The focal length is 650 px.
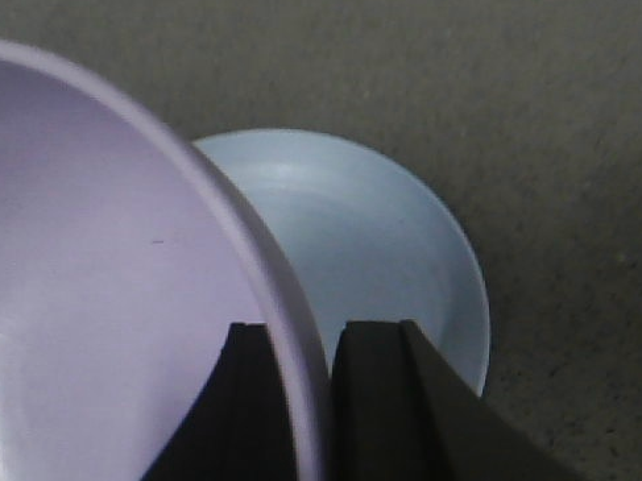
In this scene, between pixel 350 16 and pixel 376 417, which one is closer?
pixel 376 417

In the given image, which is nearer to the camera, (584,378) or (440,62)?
(584,378)

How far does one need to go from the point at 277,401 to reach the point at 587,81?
38.8cm

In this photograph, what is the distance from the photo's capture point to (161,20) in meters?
0.478

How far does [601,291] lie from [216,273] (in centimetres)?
25.4

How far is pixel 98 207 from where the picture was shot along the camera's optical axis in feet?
0.467

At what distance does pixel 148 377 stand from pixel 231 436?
0.076m

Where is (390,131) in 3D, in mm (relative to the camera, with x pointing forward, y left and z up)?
(399, -43, 68)

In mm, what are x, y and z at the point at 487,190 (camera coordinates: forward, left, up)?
(370, -95, 29)

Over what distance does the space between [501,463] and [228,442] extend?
32 millimetres

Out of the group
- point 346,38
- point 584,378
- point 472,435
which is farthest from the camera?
point 346,38

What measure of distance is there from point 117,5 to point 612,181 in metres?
0.372

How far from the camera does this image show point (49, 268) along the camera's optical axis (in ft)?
0.502

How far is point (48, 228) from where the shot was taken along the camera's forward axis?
148 millimetres

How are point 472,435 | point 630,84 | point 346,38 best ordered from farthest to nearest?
1. point 346,38
2. point 630,84
3. point 472,435

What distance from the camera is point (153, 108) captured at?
425 mm

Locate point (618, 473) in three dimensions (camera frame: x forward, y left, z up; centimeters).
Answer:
(28.8, -12.7, -9.9)

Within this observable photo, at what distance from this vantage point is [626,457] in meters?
0.291

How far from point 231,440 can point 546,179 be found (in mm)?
329

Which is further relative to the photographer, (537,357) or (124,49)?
(124,49)

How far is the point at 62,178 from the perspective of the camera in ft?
0.456

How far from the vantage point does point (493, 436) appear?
0.262ft

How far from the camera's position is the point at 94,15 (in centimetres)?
48.6
